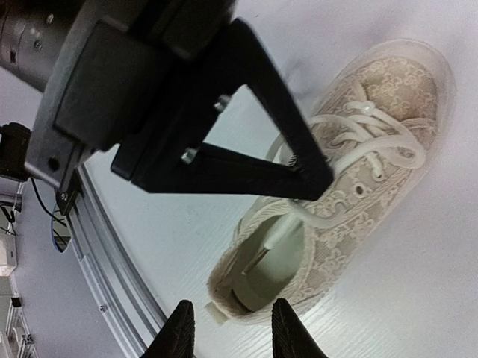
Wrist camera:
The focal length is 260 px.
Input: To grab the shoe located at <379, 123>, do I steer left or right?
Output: right
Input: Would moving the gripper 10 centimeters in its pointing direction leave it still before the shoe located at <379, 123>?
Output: nope
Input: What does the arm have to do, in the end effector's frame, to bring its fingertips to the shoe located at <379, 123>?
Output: 8.5 centimeters to the right, 5.8 centimeters up, 7.5 centimeters forward
